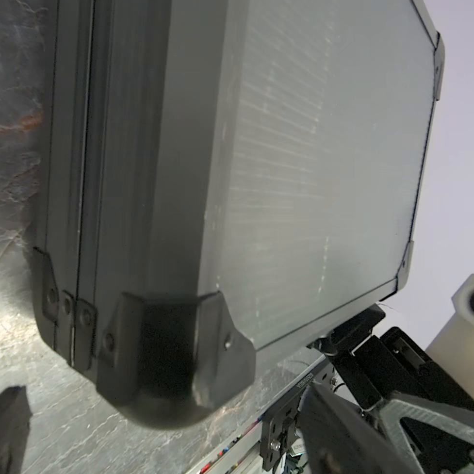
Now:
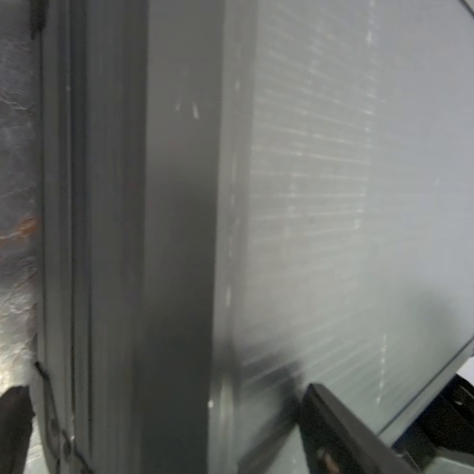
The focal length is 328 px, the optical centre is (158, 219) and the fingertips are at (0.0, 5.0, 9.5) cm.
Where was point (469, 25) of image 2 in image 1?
[408, 11]
